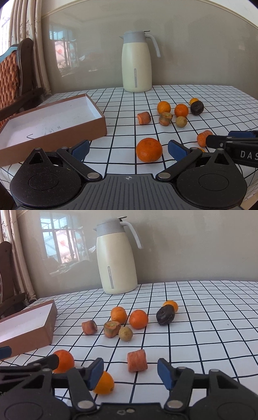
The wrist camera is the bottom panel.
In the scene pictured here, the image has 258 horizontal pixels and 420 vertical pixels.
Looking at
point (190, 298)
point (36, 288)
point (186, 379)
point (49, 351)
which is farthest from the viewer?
point (36, 288)

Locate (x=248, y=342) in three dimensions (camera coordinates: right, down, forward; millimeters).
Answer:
(212, 44, 203)

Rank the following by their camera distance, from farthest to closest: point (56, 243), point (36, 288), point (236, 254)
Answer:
point (36, 288), point (56, 243), point (236, 254)

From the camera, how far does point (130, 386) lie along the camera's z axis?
7.13 inches

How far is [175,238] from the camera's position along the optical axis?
52.6 centimetres

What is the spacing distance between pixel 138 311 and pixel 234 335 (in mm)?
196

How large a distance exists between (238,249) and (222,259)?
99 millimetres

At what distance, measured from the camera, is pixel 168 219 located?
0.496 metres

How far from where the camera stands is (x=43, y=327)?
0.284 m

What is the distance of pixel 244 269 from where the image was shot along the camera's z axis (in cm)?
49.9

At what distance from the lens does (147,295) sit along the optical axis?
0.480 meters

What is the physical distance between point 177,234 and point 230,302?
13.42 inches

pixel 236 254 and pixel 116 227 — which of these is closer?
pixel 116 227

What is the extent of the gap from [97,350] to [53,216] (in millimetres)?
701

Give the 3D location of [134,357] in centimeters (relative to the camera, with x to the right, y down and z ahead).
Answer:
(0.8, 5.7, 19.9)

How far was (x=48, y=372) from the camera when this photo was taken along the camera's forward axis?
0.079 m

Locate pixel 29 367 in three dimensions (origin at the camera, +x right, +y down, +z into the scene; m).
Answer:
(-0.094, 0.047, 0.114)

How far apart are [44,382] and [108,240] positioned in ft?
1.577

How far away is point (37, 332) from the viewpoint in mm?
281

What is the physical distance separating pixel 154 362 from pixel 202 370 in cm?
7.1

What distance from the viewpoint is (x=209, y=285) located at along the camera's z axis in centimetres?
49.4

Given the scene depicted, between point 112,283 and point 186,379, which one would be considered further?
point 112,283

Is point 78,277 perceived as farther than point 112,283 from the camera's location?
Yes
